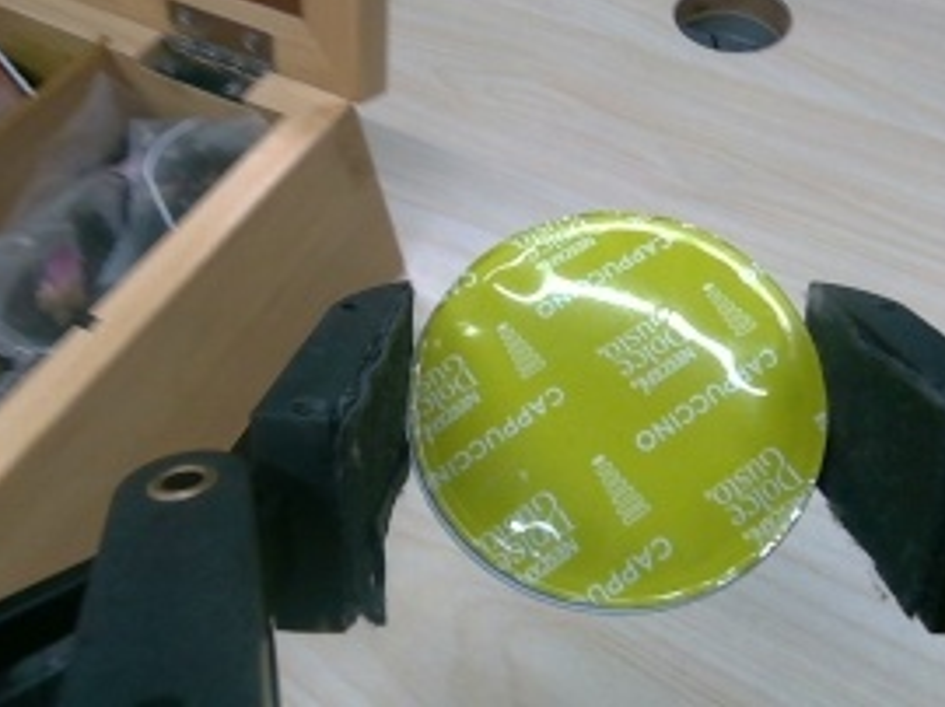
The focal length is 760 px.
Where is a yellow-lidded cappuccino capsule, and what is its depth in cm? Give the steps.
Position in the image: (617, 414)
Opposite edges: (411, 411), (824, 411)
Apparent size = 824 − 411 = 413 px
True size ≈ 4.6 cm
Depth = focal length × true size ÷ apparent size = 760 × 4.6 ÷ 413 = 8.5 cm
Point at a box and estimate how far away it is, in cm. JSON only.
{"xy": [117, 12], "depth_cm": 22.2}
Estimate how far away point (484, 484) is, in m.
0.082
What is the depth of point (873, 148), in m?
0.280
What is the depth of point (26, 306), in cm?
18.1
